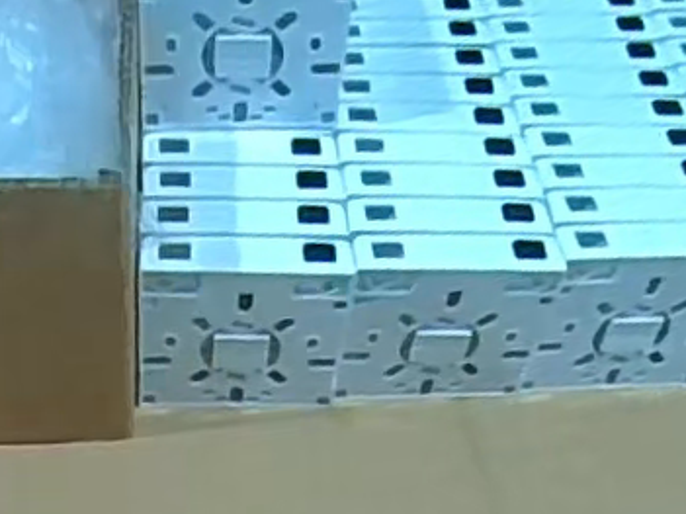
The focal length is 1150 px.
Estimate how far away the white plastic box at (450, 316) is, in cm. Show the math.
Edge pixels: (349, 306), (550, 306)
Real span ≈ 8.7 cm
Apparent span = 550 - 349 = 201 px
Depth = focal length * real span / apparent span = 1150 * 8.7 / 201 = 49.8 cm
